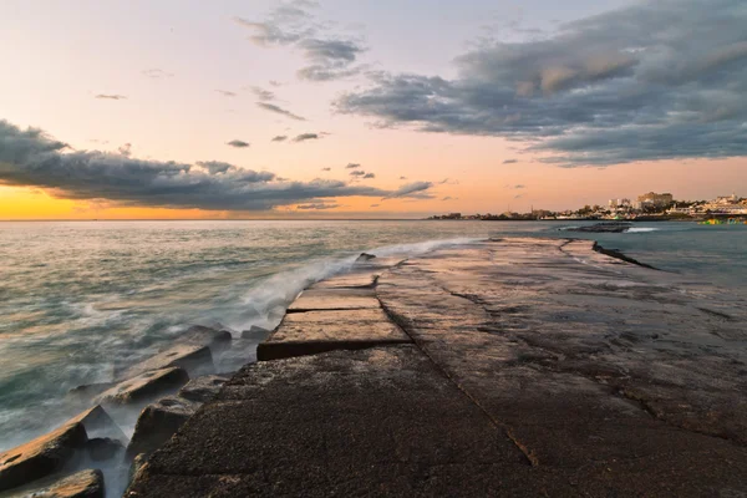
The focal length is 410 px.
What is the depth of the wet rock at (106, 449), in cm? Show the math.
Edge pixels: (84, 448), (123, 446)
True size: about 30.1 cm
Size in pixels = sqrt((123 - 84)^2 + (448 - 446)^2) = 39 px
Distance from the camera = focal length * true size / size in pixels = 410 * 30.1 / 39 = 316.4 cm
